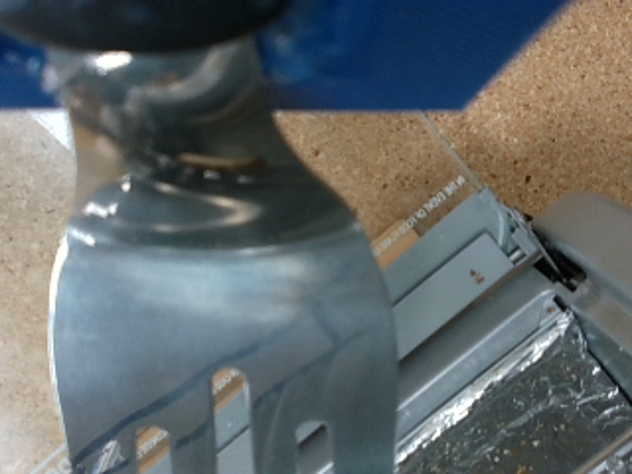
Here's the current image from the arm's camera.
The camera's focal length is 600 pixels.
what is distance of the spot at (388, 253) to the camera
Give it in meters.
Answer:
0.170 meters
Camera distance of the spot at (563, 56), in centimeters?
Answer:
22.4 centimeters
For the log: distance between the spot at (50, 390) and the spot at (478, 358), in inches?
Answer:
6.7 inches
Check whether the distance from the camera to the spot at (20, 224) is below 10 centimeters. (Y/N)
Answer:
N
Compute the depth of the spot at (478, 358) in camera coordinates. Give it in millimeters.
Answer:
161 millimeters
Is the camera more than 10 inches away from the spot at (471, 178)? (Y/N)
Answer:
N
